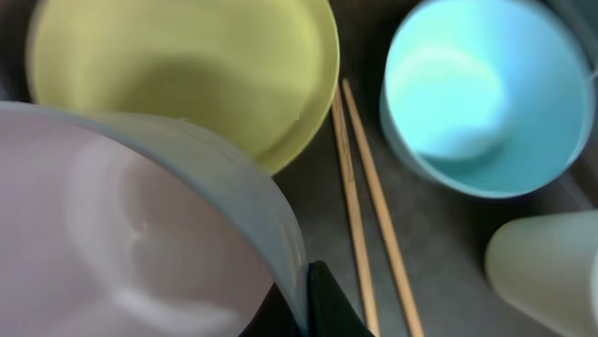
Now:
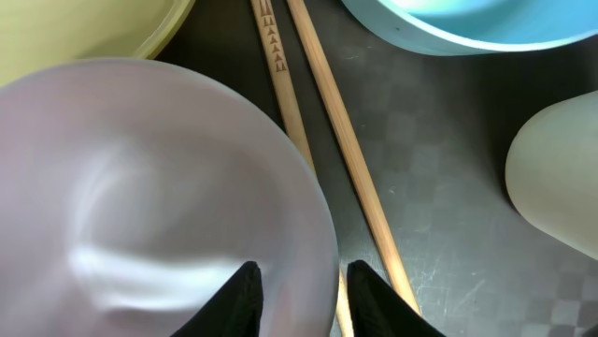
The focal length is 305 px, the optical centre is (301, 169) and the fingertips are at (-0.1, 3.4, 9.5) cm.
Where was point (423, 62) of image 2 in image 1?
[433, 186]
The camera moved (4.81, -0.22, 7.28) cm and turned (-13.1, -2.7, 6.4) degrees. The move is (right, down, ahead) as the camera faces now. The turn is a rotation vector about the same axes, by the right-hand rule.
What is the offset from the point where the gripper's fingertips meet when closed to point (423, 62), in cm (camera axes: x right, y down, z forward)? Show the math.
In image 1: (433, 186)
Lens distortion: small
With the camera's turn undone = (433, 186) rotated by (13.1, 2.7, -6.4) degrees = (450, 99)
Parallax in y = 99 - 62 = 37 px
Pixels from centre = 99 - 169 = -70 px
Depth = (focal length * move down - pixels from centre * move ahead) / parallax = (305 * (-0.22) - (-70) * 7.28) / 37 = (-67.1 - (-509.6)) / 37 = 442.5 / 37 = 12.0 cm
Right of the camera = (x - centre x) * depth / focal length = (423 - 301) * 12.0 / 305 = 4.8 cm
Down from the camera = (y - centre y) * depth / focal length = (62 - 169) * 12.0 / 305 = -4.2 cm
From the fingertips = (right, down, depth) - fingertips = (4.8, -4.2, 12.0) - (-0.1, 3.4, 9.5) = (4.9, -7.6, 2.5) cm
Would the fingertips close on that exact spot? no
